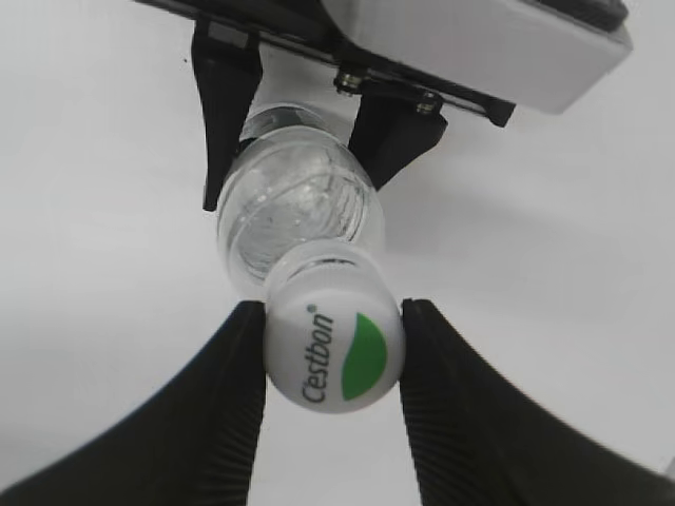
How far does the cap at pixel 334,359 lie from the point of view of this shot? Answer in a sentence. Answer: Looking through the camera, the cap at pixel 334,359 is about 10.7 cm away.
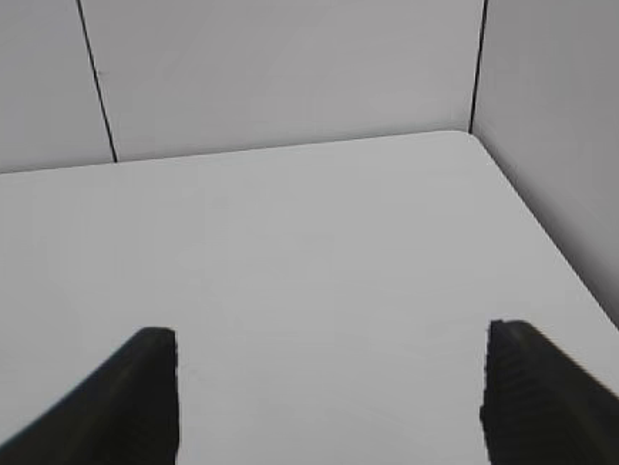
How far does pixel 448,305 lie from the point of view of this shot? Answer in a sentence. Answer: Looking through the camera, pixel 448,305 is about 54.2 cm away.
